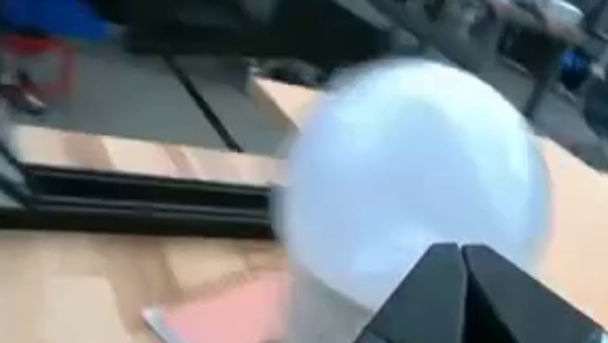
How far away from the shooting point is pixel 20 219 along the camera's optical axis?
1.838ft

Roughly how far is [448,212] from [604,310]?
71.7cm

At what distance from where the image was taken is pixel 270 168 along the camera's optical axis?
2.629 feet

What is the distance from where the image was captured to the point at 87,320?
0.496 metres

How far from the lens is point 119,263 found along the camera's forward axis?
566mm

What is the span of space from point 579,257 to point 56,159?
0.638m

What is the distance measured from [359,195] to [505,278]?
0.156 feet

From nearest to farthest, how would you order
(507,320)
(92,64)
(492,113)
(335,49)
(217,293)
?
(507,320)
(492,113)
(335,49)
(217,293)
(92,64)

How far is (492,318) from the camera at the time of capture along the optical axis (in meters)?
0.079

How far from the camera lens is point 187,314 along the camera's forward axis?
528 millimetres

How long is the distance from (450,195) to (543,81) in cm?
370.7

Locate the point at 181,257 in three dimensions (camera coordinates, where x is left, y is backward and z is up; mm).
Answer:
(101, -600, -72)

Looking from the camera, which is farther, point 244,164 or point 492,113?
point 244,164

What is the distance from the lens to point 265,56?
203 mm

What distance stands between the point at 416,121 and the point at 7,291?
0.440m

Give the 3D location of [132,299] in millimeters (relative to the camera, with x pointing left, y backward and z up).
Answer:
(124, -531, -94)

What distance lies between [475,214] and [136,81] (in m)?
3.221

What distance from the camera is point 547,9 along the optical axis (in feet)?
10.930

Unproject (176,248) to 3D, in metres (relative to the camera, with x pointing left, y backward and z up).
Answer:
(0.106, -0.608, -0.065)

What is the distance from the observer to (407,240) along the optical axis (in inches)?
4.99

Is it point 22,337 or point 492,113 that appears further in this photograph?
point 22,337

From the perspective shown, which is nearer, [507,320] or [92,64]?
[507,320]

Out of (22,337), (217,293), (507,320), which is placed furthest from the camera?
(217,293)
